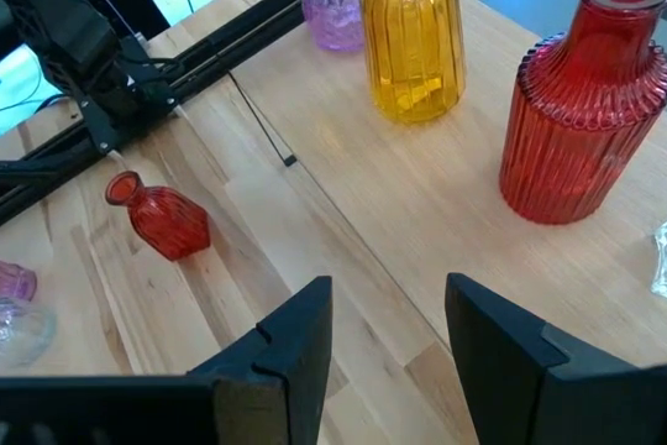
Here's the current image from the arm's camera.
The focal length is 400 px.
### How far away is the yellow vase at (413, 56) from the hand's fingertips?
Distance from the claw tips to the yellow vase at (413, 56) is estimated at 17.0 centimetres.

### Could you work out the full three-part move from my fingertips to the red vase at (586, 124)?
The gripper-frame move from the fingertips to the red vase at (586, 124) is 8.3 centimetres right, 3.6 centimetres up and 6.9 centimetres forward.

